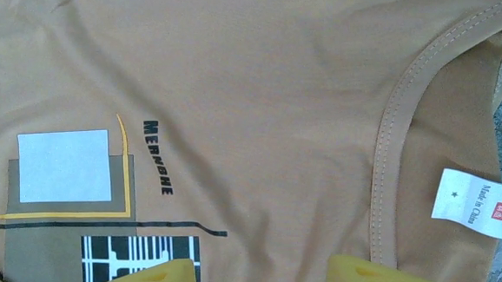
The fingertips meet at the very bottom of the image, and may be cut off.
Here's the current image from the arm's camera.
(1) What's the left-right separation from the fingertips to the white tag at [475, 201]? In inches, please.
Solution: 4in to the right to line up with the white tag at [475, 201].
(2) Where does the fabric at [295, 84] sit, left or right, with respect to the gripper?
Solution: Should be right.
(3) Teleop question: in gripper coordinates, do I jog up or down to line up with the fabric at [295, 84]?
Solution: To aim directly at the fabric at [295, 84], the end effector must shift, in its own frame, up.
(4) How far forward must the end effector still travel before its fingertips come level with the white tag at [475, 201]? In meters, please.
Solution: 0.06m in the pointing direction.
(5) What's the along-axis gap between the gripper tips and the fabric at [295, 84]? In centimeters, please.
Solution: Something like 11cm.
